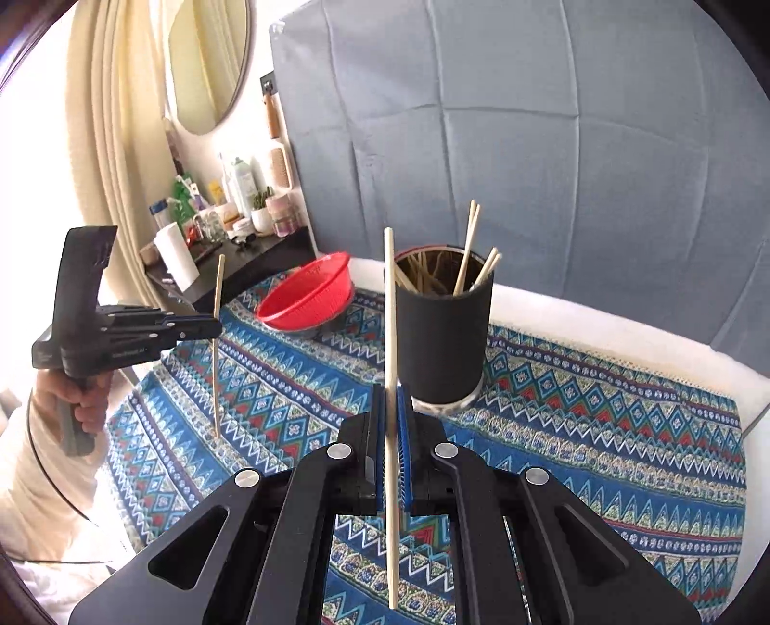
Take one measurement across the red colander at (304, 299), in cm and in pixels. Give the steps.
Physical size ~ 14.7 cm
Edge pixels: (265, 323), (349, 274)
Apparent size = sqrt((349 - 265)**2 + (323 - 274)**2) = 97 px
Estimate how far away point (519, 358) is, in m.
0.378
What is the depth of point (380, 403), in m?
0.108
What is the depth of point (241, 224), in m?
0.705
